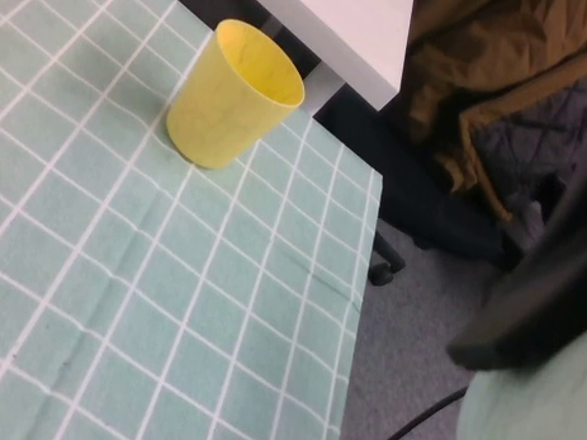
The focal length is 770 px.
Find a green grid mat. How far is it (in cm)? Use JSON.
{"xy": [25, 312], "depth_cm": 40.1}
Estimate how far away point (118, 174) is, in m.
0.506
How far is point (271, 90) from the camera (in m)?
0.564
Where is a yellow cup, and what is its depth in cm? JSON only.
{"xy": [231, 93], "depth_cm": 50.8}
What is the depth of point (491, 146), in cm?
162.7
